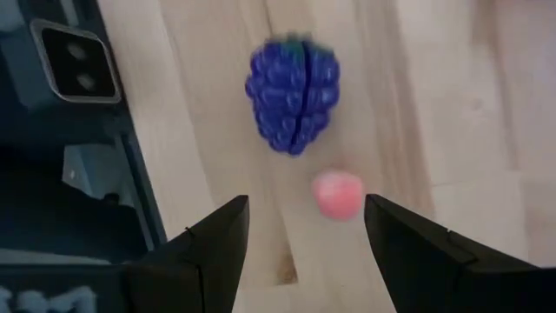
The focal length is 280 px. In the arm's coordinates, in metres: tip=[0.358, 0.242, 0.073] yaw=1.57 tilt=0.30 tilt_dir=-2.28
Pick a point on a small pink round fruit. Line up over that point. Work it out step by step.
Small pink round fruit: pixel (336, 185)
Going straight down, the gripper lands at: (322, 169)
Error right in the picture ≈ 0.010 m
Error up in the picture ≈ -0.010 m
Picture right, in the arm's axes = (cos(yaw), sin(yaw)) = (cos(1.57), sin(1.57)) = (0.001, 1.000)
Picture up, in the arm's axes = (-sin(yaw), cos(yaw)) = (-1.000, 0.001)
Move = error right × picture right + error up × picture up = 0.010 × (0.001, 1.000) + (-0.010) × (-1.000, 0.001) = (0.010, 0.010) m
Goal = tip + move = (0.358, 0.242) + (0.010, 0.010) = (0.368, 0.252) m
Distance to move = √(0.010² + 0.010²) = 0.014 m
Lined up before the move (within 0.02 m)? 0.014 < 0.02, so yes
